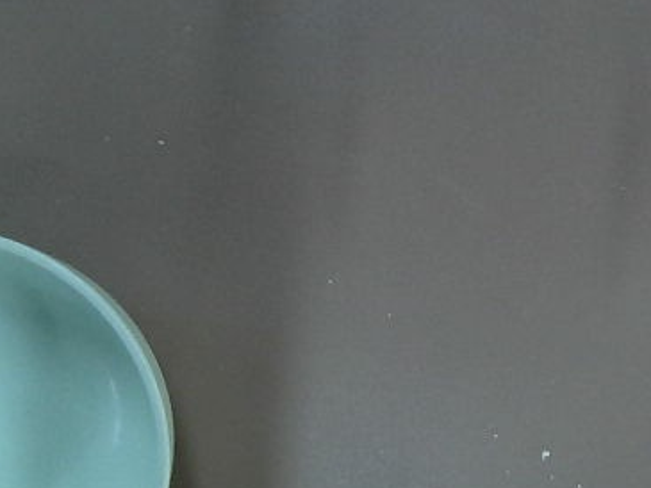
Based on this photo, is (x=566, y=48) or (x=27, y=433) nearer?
(x=566, y=48)

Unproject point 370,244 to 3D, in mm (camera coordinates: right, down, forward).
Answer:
(16, 0, 292)

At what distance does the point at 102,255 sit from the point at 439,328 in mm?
123

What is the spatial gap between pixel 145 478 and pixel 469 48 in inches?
7.17

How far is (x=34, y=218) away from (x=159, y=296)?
0.170 feet

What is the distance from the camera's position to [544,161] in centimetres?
28.4

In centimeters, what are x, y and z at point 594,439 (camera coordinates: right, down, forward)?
(9.7, 7.0, 28.6)

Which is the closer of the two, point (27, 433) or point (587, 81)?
point (587, 81)

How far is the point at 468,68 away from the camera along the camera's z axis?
286 mm

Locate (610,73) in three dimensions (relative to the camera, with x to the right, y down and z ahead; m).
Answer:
(0.098, -0.059, 0.281)

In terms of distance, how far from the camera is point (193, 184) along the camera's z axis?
11.69 inches

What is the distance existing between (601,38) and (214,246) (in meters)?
0.15

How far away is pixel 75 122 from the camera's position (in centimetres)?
30.0

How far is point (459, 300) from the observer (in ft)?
0.95

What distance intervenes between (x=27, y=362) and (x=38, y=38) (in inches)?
4.48

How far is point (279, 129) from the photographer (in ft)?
0.96

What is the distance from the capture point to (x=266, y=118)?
293mm

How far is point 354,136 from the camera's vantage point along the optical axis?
0.953 ft

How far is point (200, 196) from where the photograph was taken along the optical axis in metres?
0.30

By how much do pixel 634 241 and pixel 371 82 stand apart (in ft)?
0.35
